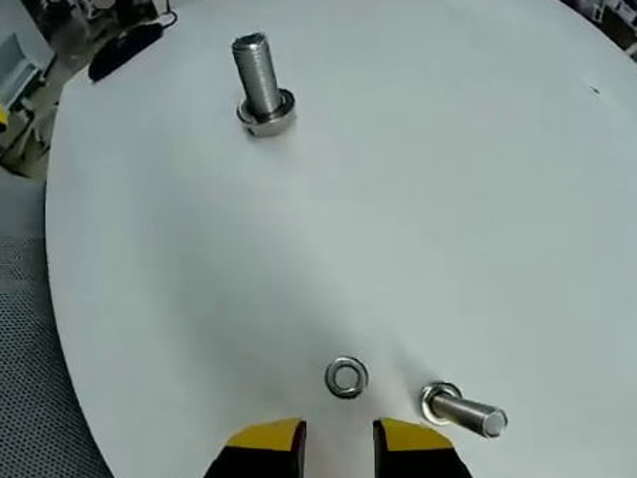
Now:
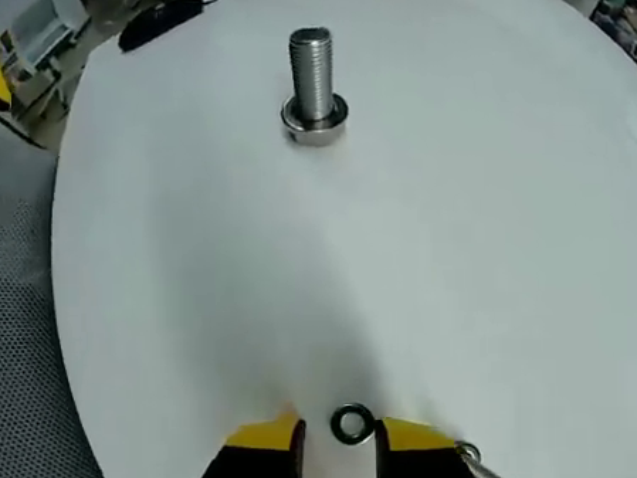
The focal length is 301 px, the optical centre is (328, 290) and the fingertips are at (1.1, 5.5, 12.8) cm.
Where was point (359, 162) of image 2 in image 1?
[313, 147]
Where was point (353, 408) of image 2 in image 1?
[348, 363]
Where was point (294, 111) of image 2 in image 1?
[248, 108]
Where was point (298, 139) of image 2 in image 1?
[255, 132]
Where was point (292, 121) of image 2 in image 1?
[248, 117]
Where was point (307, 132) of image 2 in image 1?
[261, 125]
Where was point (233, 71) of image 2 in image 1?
[194, 83]
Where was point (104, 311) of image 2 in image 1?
[102, 313]
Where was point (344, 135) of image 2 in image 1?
[295, 122]
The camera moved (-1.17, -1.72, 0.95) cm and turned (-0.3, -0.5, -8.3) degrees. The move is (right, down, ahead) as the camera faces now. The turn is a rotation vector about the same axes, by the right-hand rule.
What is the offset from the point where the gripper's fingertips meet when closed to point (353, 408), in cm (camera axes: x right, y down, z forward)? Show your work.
In image 1: (348, 363)
Lens distortion: too large to triangulate
Depth by eye ≈ 12.5 cm
Right of the camera ≈ 1.1 cm
Down from the camera ≈ 5.2 cm
From the fingertips = (right, down, depth) - fingertips = (1.1, 5.2, 12.5) - (1.1, 5.5, 12.8) = (0.0, -0.3, -0.3) cm
Would closing now pinch that exact spot? yes
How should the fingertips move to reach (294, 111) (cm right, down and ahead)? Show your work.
In image 1: (248, 108)
Lens distortion: too large to triangulate
Depth by eye ≈ 14.1 cm
Right of the camera ≈ -1.8 cm
Down from the camera ≈ -9.7 cm
From the fingertips = (right, down, depth) - fingertips = (-1.8, -9.7, 14.1) - (1.1, 5.5, 12.8) = (-2.9, -15.2, 1.3) cm
Would closing now pinch that exact spot? no
